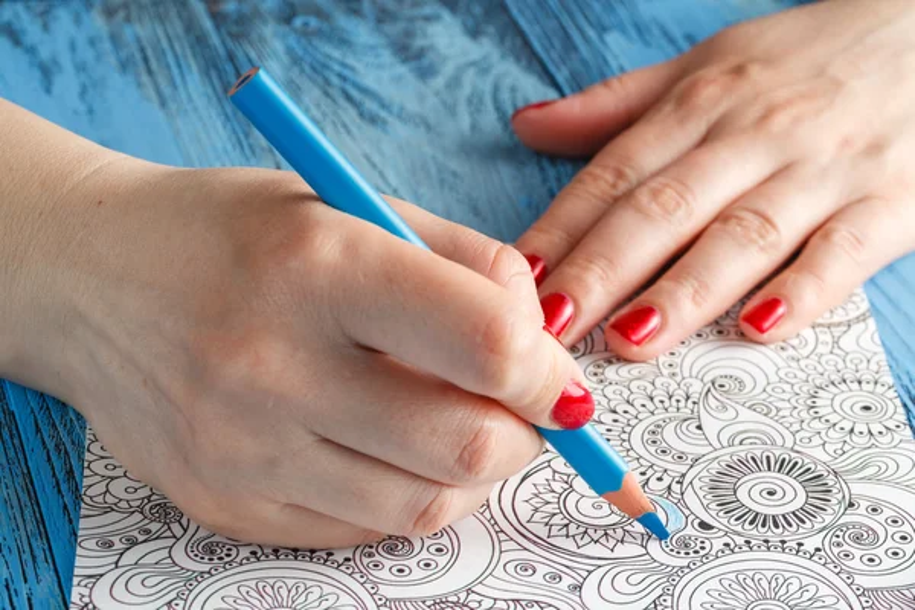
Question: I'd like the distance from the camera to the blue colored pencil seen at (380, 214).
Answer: 41.1 cm.

